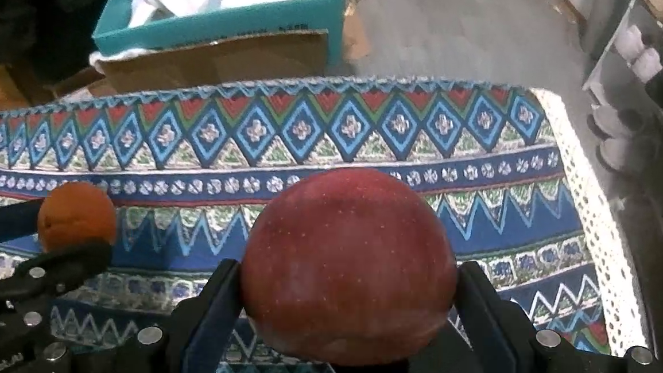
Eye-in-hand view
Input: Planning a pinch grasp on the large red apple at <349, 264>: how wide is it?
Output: About 0.066 meters across.
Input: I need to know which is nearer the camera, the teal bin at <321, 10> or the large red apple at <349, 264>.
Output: Looks like the large red apple.
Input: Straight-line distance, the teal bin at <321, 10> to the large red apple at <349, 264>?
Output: They're about 0.405 meters apart.
